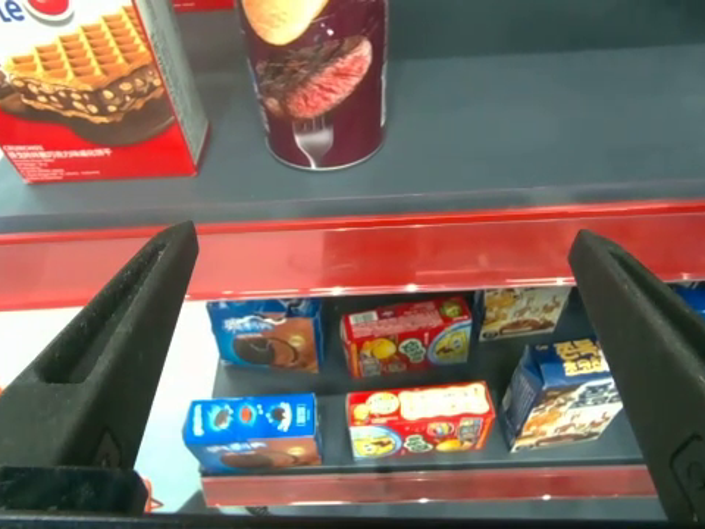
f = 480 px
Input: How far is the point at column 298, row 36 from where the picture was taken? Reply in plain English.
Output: Somewhere near 7.6 in.
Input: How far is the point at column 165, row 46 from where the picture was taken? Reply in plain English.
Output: Somewhere near 8.2 in.
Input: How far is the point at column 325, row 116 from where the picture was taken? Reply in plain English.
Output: Somewhere near 8.6 in.
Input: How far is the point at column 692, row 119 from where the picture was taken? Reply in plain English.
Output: Somewhere near 10.0 in.
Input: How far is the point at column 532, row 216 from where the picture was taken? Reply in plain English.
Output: Somewhere near 8.7 in.
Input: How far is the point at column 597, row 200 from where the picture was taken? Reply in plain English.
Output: Somewhere near 8.9 in.
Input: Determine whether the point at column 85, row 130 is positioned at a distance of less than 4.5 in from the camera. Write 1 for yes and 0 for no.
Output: 0
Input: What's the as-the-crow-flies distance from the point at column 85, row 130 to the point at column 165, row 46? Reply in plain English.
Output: It's about 2.2 in.
